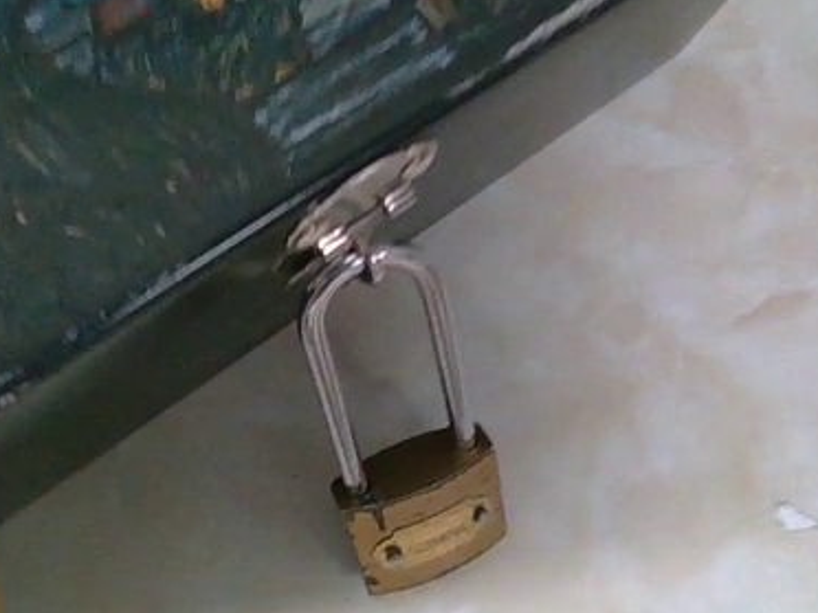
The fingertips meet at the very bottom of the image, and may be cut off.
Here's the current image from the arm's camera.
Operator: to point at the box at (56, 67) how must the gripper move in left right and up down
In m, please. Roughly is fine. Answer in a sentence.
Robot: Lining up the fingers on the box at (56, 67) means moving them 0.04 meters to the left and 0.05 meters up.
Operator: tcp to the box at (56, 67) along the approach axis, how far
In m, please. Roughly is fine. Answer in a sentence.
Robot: The gripper's remaining advance to be level with the box at (56, 67) is 0.03 meters.
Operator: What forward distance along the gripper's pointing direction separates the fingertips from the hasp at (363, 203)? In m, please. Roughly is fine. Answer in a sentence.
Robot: The fingertips would draw even with the hasp at (363, 203) after a forward move of 0.03 meters.
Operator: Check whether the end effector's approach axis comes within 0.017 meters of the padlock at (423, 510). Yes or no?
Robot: No
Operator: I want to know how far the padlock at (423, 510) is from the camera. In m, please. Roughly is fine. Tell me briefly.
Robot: The depth of the padlock at (423, 510) is 0.15 meters.
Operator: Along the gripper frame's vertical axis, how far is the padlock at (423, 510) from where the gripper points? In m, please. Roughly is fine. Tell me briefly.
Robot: Go 0.03 meters down.
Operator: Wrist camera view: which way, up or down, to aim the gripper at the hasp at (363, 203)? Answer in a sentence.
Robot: In the gripper's camera frame, the direction toward the hasp at (363, 203) is up.
